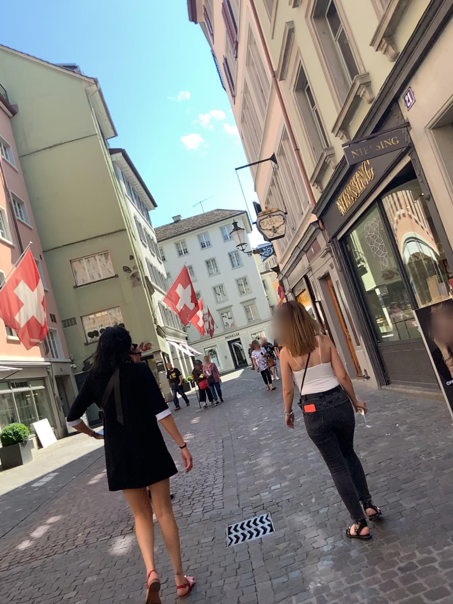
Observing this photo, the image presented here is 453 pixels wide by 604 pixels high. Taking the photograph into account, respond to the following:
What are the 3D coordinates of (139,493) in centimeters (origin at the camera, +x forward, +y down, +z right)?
(309, 118, -54)

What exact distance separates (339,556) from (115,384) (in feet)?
5.54

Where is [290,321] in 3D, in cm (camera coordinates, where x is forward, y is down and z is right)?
(337, 14, 42)

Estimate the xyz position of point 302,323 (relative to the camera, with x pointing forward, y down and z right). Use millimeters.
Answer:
(3355, 153, 497)

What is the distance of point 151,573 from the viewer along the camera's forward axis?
9.87ft

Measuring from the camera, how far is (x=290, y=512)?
157 inches

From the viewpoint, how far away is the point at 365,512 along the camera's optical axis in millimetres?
3168

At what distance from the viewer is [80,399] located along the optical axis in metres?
3.13

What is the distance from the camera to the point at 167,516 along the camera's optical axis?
124 inches

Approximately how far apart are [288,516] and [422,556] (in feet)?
4.50

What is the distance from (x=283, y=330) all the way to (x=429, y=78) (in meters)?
2.89

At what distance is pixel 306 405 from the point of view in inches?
126

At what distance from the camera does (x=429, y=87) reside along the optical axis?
4.54 m

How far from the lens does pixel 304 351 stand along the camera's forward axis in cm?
334

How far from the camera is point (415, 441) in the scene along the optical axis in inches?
187
